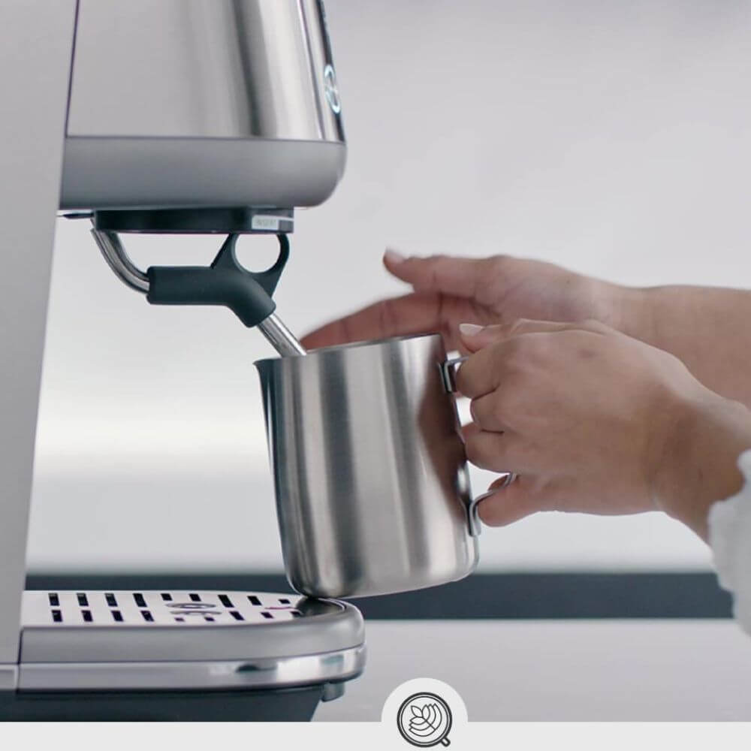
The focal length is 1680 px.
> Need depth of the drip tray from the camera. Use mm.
around 649mm
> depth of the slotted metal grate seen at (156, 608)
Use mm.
around 699mm
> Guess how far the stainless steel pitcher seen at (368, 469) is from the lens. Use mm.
around 665mm
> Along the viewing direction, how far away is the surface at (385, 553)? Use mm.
around 666mm
